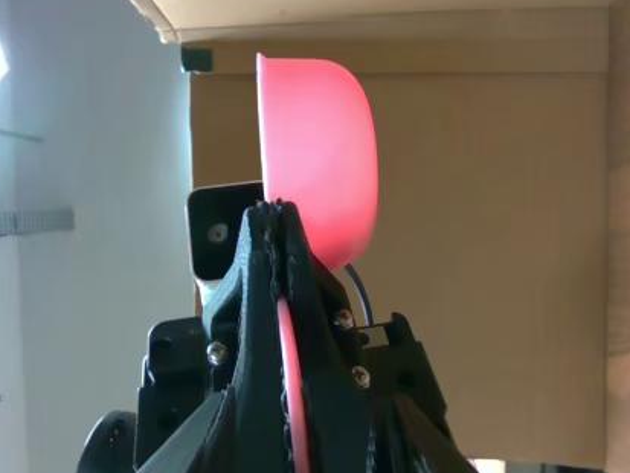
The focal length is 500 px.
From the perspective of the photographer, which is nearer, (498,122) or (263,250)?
(263,250)

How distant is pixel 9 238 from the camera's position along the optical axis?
2632mm

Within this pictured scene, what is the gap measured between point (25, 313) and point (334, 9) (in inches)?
103.34

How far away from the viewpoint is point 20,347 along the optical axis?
269.4 cm

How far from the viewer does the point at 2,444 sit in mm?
2571

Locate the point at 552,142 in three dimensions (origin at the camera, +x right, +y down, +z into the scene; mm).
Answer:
(404, -159, 839)

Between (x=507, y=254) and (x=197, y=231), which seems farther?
(x=507, y=254)

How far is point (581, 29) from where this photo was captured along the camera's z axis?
0.819 meters

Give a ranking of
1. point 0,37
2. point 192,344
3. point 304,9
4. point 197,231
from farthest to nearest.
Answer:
point 0,37 → point 304,9 → point 197,231 → point 192,344

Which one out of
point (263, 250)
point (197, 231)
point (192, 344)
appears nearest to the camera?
point (263, 250)

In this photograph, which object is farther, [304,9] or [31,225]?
[31,225]

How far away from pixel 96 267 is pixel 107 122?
2.577 ft

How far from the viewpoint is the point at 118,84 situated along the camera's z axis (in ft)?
8.596

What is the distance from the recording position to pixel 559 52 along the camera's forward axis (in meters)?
0.825

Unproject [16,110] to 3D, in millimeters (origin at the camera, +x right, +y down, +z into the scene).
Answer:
(-1619, -682, 2642)

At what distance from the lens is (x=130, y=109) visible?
2.624 meters

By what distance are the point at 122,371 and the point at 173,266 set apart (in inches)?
25.73

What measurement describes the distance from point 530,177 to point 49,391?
2803 mm

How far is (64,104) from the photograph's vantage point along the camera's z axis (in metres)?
2.639

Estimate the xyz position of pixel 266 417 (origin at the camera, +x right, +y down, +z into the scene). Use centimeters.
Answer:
(-1.0, 3.9, 10.6)

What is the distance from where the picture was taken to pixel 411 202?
2.852ft

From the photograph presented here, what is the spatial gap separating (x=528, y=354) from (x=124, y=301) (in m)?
2.299

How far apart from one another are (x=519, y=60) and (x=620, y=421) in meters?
0.619
